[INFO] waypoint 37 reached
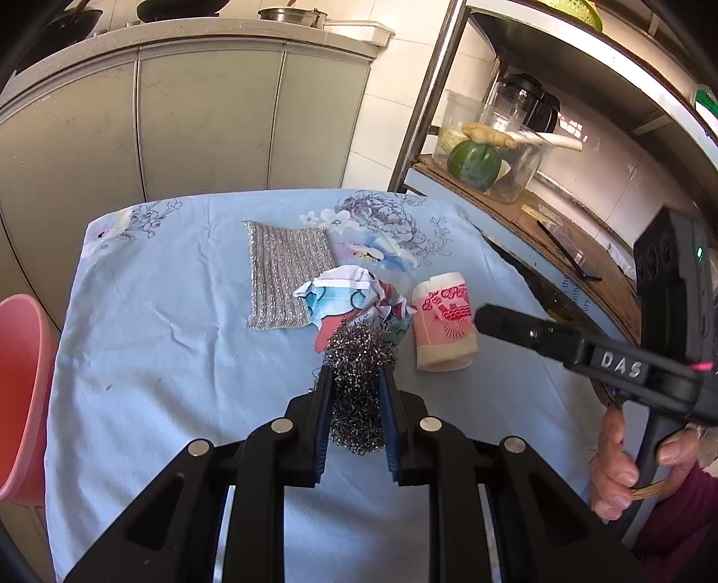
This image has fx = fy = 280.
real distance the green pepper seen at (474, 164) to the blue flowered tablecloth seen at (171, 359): 488 millimetres
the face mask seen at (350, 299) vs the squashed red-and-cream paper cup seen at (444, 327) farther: the squashed red-and-cream paper cup
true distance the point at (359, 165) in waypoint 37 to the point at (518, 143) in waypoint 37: 762 millimetres
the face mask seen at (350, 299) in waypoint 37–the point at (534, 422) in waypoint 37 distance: 196 millimetres
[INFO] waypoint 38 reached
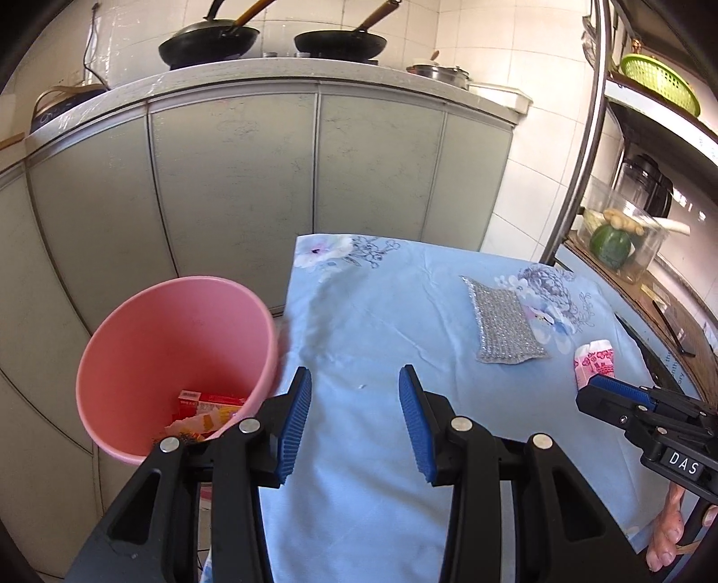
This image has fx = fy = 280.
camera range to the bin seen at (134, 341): 254 millimetres
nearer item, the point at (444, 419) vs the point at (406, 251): the point at (444, 419)
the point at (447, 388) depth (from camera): 226 millimetres
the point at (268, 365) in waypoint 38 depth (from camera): 205 millimetres
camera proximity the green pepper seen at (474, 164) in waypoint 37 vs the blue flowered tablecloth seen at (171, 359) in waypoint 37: the blue flowered tablecloth
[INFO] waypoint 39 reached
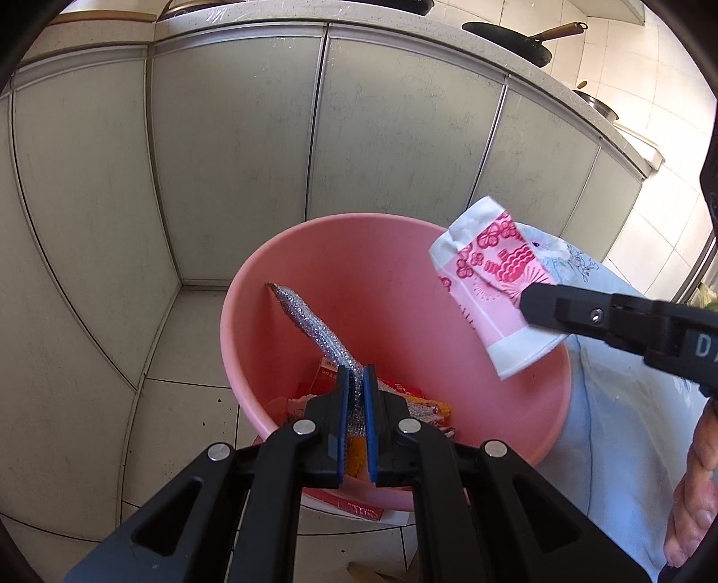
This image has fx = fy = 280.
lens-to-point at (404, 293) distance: 279 millimetres
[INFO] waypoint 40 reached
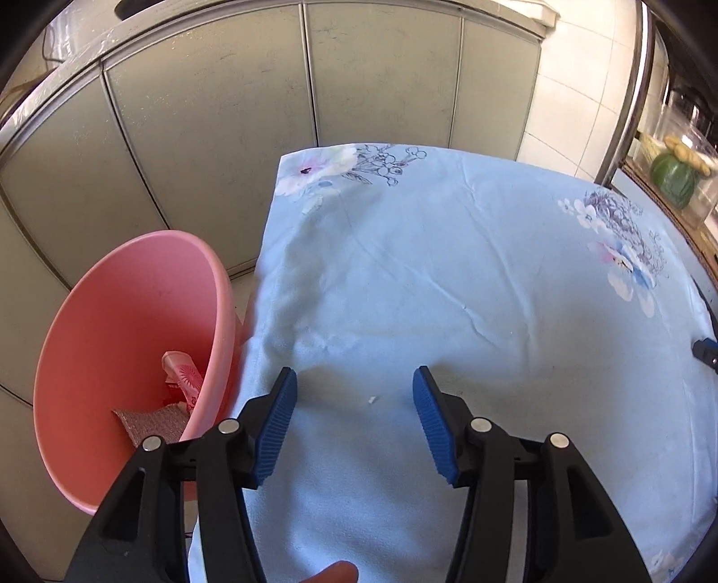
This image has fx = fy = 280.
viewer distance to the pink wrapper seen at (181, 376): 246 millimetres
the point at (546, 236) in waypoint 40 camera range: 186 millimetres
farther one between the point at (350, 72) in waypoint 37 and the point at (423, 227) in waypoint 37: the point at (350, 72) in waypoint 37
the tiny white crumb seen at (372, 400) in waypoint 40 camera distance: 122 millimetres
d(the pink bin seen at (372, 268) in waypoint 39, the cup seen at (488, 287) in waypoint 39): 147 millimetres
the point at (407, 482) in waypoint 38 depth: 161 millimetres
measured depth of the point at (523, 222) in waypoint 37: 401 millimetres
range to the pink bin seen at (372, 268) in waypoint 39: 262 millimetres
